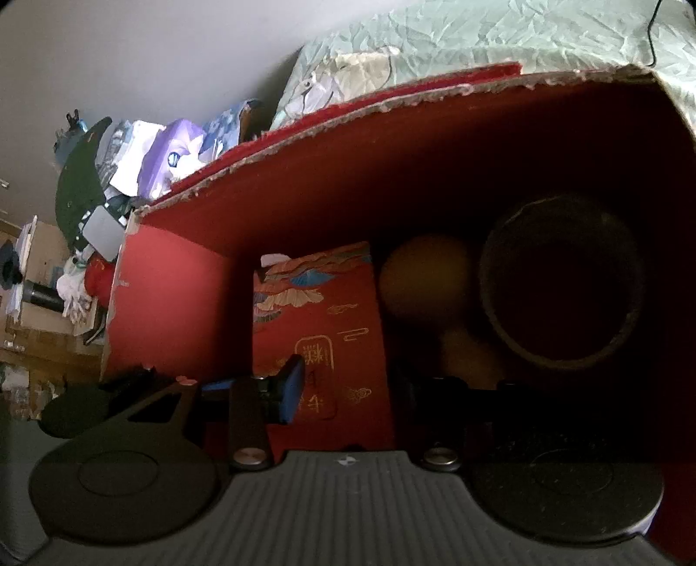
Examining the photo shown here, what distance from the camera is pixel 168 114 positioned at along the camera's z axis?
56.9 centimetres

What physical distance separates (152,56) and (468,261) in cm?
65.0

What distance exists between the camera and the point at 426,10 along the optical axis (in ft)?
0.983

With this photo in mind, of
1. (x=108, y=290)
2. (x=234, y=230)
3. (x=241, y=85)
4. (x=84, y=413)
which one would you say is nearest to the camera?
(x=84, y=413)

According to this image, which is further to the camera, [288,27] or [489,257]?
[288,27]

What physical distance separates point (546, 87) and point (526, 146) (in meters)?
0.030

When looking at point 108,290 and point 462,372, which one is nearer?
point 462,372

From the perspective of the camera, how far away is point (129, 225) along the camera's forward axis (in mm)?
183

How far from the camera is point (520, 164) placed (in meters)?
0.114

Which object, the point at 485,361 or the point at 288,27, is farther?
the point at 288,27

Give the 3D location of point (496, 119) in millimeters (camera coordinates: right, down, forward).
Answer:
(51, -57, 94)

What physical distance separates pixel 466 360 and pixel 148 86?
728 millimetres

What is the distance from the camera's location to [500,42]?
231 millimetres

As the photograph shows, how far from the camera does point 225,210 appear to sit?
0.576ft

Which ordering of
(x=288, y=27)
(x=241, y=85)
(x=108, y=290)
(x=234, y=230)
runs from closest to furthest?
(x=234, y=230) < (x=288, y=27) < (x=108, y=290) < (x=241, y=85)

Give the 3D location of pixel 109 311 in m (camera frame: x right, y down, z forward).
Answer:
(-0.155, 0.018, 0.168)

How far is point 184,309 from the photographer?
0.223m

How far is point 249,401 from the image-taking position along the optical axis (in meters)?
0.080

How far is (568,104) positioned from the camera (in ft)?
0.254

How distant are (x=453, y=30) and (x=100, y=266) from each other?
652 mm

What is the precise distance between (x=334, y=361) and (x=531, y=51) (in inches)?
12.47

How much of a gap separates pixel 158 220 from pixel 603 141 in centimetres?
24.9

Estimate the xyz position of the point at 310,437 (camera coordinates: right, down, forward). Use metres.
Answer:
(-0.018, 0.074, 0.142)
